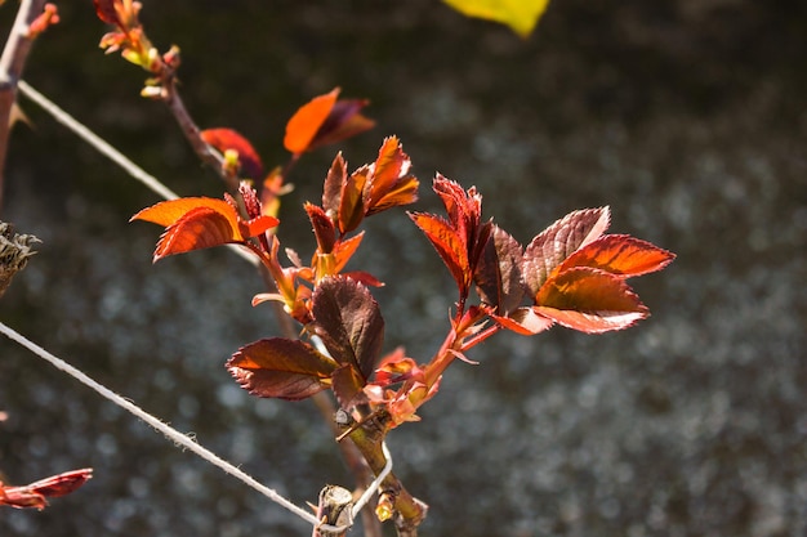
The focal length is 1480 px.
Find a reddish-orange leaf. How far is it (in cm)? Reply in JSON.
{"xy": [620, 256], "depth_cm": 35.7}
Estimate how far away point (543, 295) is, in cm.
36.1
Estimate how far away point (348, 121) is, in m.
0.492
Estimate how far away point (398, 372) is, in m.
0.383
